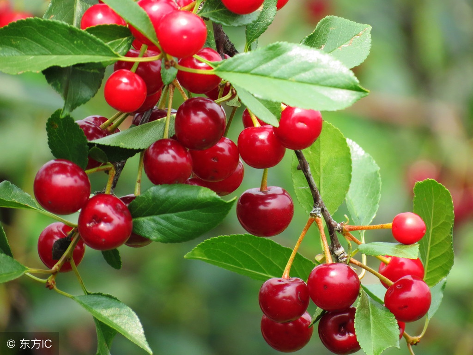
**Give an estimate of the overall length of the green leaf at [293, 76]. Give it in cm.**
4.3 cm.

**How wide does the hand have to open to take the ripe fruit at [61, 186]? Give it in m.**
0.017 m.

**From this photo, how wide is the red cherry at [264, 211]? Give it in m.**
0.017 m.

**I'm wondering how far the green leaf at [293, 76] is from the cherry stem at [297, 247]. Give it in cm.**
6.5 cm.

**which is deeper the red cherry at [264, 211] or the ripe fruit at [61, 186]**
The red cherry.

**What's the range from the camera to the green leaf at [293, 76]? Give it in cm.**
22.8 cm.

